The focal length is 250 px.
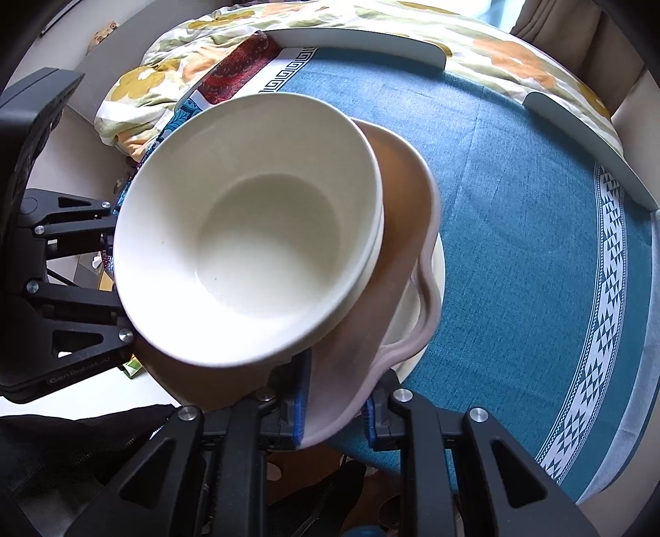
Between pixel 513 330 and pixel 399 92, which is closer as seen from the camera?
pixel 513 330

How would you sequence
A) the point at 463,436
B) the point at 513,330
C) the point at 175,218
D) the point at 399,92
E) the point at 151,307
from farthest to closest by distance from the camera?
the point at 399,92
the point at 513,330
the point at 175,218
the point at 151,307
the point at 463,436

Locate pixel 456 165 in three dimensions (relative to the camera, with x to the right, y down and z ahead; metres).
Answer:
(0.105, -0.098, 0.178)

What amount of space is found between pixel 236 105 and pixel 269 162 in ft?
0.121

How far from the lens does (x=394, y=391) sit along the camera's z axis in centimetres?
8.0

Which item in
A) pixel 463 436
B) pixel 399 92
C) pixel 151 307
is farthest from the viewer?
pixel 399 92

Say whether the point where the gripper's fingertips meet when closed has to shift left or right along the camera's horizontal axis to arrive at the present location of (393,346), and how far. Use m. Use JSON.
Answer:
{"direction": "right", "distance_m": 0.019}

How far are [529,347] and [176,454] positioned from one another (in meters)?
0.214

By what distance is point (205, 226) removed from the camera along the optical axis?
0.413ft

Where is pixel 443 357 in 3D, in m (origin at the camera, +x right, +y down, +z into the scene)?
(0.075, 0.050, 0.152)

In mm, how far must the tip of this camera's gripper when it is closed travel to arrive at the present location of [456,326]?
88

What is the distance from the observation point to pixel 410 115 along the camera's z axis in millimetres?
194

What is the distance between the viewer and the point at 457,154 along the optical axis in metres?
0.180

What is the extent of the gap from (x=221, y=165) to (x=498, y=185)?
0.685 feet

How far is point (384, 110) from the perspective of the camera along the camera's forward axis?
0.199 m

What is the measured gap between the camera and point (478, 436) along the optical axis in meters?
0.055

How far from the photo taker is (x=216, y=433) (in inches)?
2.51

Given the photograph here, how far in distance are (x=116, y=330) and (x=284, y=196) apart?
0.334 ft

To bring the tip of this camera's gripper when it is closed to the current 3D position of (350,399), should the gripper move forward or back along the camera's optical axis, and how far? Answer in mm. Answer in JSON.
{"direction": "back", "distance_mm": 52}

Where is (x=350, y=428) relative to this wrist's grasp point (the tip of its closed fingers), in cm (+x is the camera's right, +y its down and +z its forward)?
(1.2, 6.3, 2.2)

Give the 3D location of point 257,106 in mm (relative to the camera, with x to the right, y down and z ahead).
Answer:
(-33, -79, 90)

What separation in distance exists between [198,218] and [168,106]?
31.05 inches

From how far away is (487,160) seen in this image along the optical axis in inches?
6.87

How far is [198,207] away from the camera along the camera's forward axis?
0.397ft

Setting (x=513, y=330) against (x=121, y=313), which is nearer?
(x=121, y=313)

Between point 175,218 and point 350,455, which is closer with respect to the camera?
point 175,218

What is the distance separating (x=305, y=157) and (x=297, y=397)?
10.2 cm
